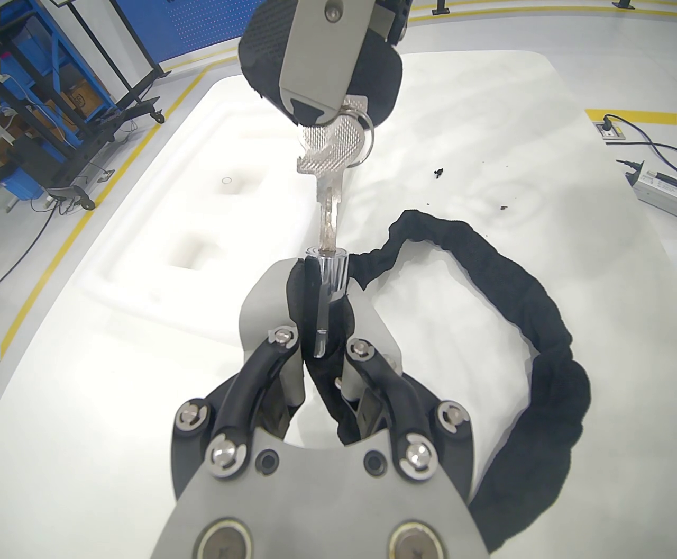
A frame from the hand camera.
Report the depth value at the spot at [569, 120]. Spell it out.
Twenty-seven centimetres

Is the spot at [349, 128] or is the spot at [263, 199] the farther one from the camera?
The spot at [263, 199]

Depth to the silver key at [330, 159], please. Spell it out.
Nine centimetres

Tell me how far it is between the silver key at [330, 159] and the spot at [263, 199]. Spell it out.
Seventeen centimetres

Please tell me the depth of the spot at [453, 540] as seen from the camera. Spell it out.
Five centimetres

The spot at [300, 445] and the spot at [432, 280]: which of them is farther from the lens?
The spot at [432, 280]

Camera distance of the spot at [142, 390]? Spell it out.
Twenty centimetres

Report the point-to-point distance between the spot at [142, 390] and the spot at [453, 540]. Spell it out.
Twenty-four centimetres

